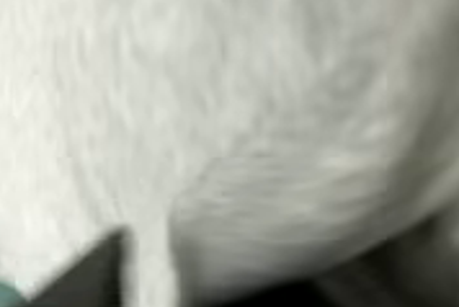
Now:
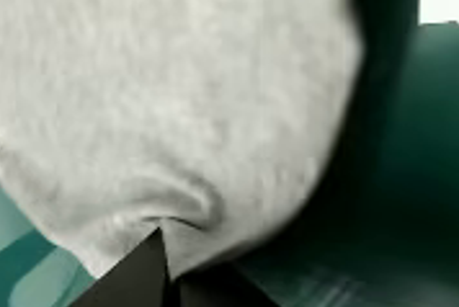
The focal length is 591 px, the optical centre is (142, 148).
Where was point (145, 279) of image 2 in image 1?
on the gripper
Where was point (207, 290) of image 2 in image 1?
on the gripper
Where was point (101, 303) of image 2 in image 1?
on the gripper
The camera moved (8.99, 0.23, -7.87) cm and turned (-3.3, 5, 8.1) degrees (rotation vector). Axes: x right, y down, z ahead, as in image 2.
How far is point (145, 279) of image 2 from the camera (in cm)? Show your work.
In image 1: it moves with the camera, so can't triangulate
Estimated depth ~ 12.8 cm
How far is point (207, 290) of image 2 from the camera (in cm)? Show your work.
In image 1: it moves with the camera, so can't triangulate
Estimated depth ~ 12.2 cm
